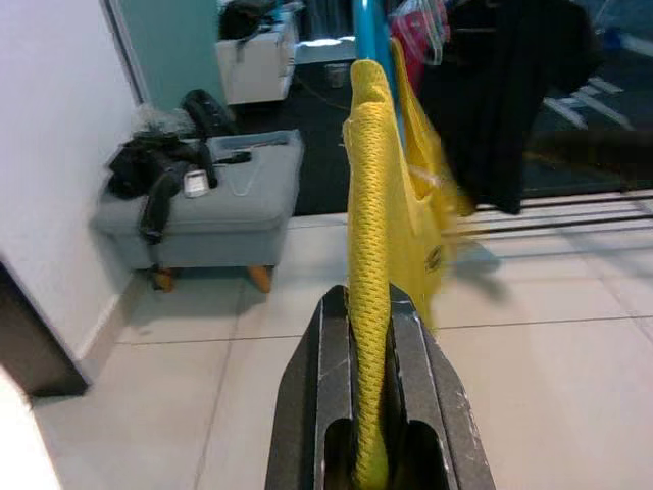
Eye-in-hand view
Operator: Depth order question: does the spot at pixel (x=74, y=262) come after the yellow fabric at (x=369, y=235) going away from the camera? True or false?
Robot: true
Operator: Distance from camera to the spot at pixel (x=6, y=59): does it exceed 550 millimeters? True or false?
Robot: true
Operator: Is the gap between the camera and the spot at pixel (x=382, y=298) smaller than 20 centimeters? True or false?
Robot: true
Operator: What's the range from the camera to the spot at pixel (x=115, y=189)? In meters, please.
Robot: around 1.055 meters
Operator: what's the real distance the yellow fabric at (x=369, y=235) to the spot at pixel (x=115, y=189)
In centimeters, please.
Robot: around 112.6 centimeters
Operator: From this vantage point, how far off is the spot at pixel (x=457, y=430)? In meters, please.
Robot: around 0.064 meters
